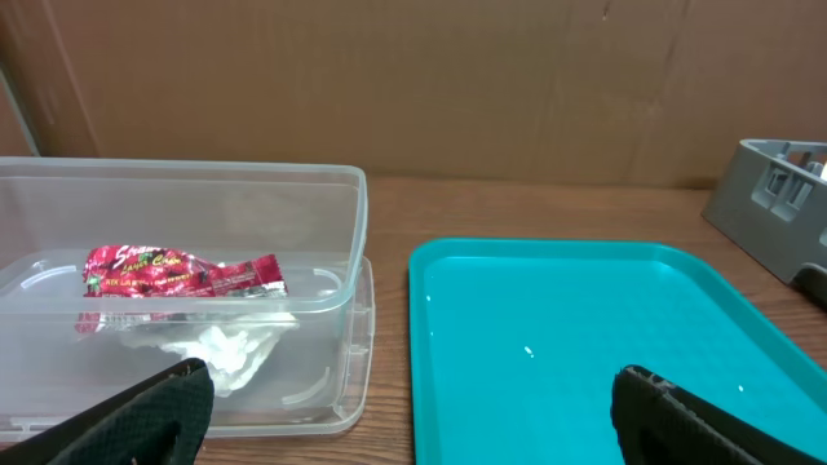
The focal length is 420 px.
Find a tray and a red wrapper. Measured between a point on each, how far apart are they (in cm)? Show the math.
Tray: at (540, 311), depth ≈ 36.4 cm
Red wrapper: at (127, 271), depth ≈ 27.4 cm
Offset across the image ≈ 30.1 cm
Depth offset = 36.4 − 27.4 = 9.0 cm
Distance = √(offset across the image² + depth offset²) = √(30.1² + 9.0²) = 31.4 cm
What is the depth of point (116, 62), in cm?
54.5
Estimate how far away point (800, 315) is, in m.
0.380
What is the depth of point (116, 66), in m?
0.547
